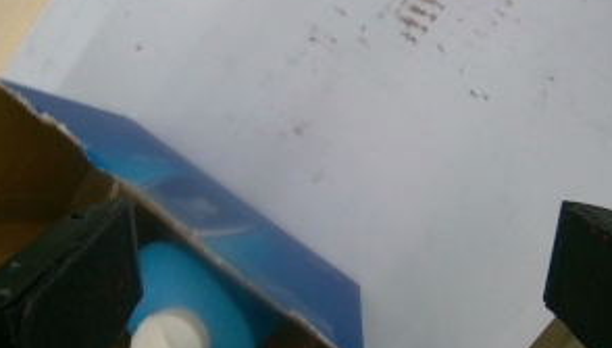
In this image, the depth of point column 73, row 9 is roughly 385 millimeters.
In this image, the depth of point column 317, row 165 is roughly 371 millimeters.
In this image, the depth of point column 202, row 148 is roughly 377 millimeters.
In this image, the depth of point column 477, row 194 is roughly 362 millimeters.
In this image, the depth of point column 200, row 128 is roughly 378 millimeters.
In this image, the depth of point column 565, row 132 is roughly 357 millimeters.
